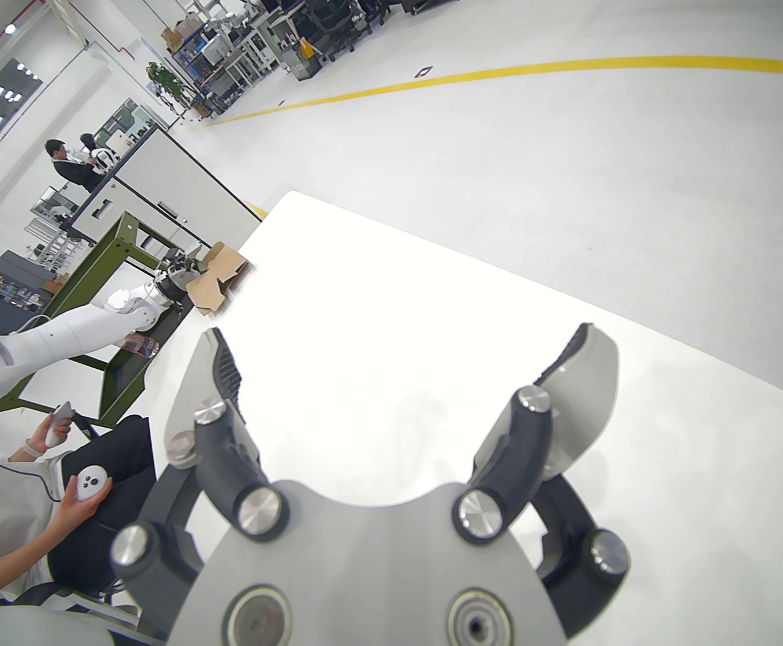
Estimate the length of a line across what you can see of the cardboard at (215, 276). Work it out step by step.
Real span ≈ 15.2 cm
Endpoints: (197, 307), (232, 249)
Span in the image = √((232 − 197)² + (307 − 249)²) = 68 px
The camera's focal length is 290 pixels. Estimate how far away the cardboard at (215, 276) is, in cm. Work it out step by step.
Depth = focal length × real span / span in the image = 290 × 15.2 / 68 = 64.8 cm
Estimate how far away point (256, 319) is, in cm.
54.4
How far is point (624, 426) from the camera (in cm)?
21.3
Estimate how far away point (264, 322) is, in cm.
52.7
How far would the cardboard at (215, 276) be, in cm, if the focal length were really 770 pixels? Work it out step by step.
Depth = focal length × real span / span in the image = 770 × 15.2 / 68 = 172.1 cm
